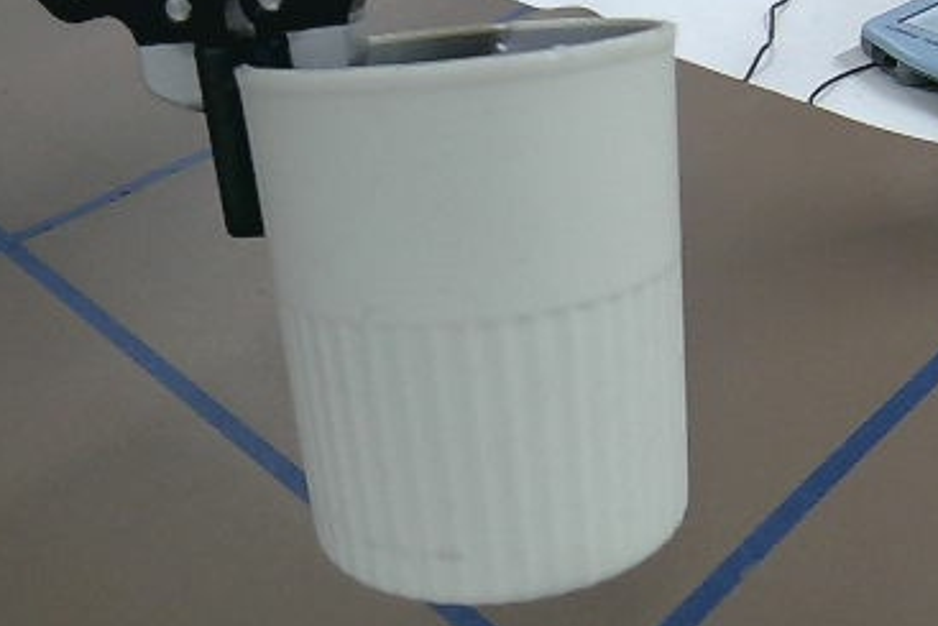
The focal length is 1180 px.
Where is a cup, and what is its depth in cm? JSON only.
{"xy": [469, 185], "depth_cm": 21.0}
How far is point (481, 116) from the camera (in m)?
0.206
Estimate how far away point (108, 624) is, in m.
0.415
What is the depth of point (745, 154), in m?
0.658
